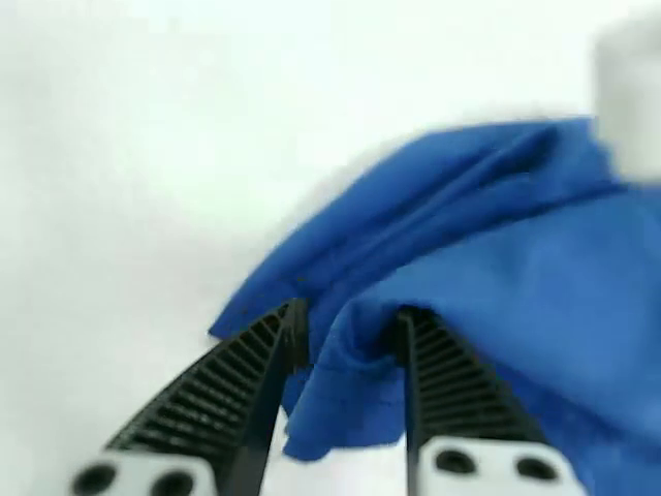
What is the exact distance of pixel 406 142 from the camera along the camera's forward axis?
16.8 cm

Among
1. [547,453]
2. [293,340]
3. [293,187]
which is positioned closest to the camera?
[547,453]

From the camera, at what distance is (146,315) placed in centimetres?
18.5

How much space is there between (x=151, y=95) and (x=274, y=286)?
0.087 metres

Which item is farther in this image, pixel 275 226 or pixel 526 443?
pixel 275 226

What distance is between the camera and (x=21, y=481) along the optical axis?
0.198m

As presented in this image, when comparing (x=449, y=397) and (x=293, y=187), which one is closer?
(x=449, y=397)

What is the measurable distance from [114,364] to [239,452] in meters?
0.129

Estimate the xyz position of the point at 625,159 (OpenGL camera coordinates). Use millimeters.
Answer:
(100, 30, -158)

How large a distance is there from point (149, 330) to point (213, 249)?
42mm

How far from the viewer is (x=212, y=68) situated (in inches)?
6.90

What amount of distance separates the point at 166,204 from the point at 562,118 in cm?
14.6

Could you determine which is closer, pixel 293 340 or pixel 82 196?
pixel 293 340

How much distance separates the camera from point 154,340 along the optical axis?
18.5 centimetres

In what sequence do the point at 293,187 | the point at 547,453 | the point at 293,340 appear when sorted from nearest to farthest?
the point at 547,453 < the point at 293,340 < the point at 293,187

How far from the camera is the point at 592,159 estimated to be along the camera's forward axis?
6.02 inches

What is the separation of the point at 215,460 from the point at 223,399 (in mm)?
15

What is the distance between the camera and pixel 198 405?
9.1cm

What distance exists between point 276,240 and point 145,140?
0.210 feet

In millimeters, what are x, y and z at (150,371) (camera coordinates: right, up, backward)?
(-71, -49, -186)

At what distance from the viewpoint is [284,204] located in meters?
0.175

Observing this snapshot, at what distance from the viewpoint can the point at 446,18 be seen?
163mm

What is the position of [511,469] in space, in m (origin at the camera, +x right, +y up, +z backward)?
(0.029, -0.035, -0.073)
